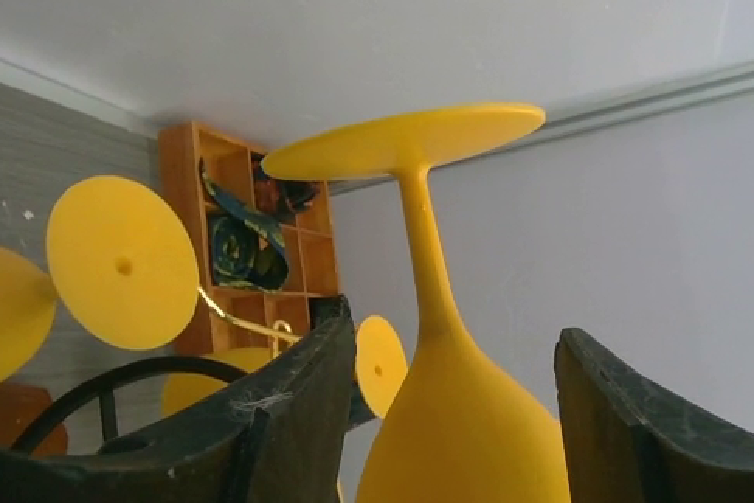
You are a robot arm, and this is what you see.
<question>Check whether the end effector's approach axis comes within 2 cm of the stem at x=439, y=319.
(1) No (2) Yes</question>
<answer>2</answer>
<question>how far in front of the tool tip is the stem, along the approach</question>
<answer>0.8 cm</answer>
